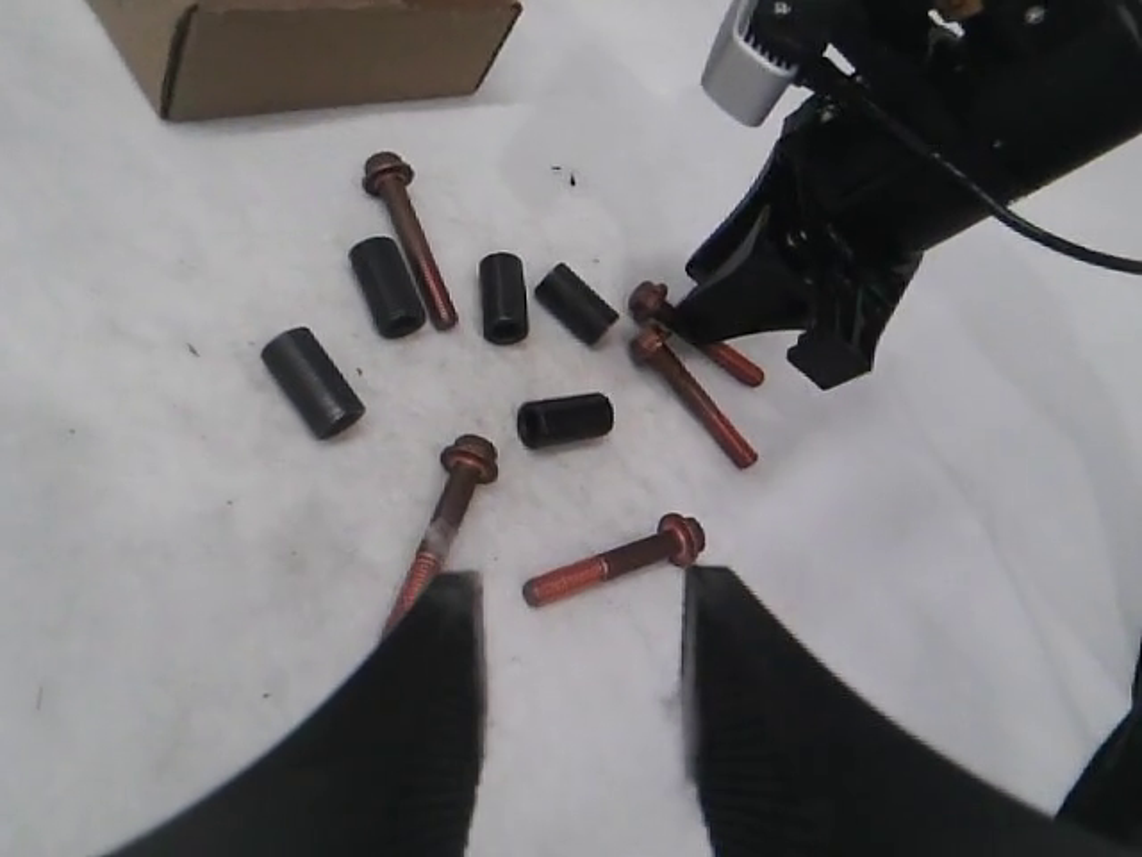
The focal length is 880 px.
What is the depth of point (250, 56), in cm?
30.8
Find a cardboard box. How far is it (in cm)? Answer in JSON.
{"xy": [207, 58], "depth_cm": 29.8}
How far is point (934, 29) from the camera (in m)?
0.26
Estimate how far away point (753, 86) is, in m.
0.27
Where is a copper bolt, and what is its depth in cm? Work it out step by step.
Location: (386, 170)
Edges: (376, 156), (458, 317)
Apparent size = sqrt((458 - 376)^2 + (317 - 156)^2) = 181 px
Physical size ≈ 6.9 cm
Distance from the camera = focal length * physical size / apparent size = 880 * 6.9 / 181 = 33.5 cm
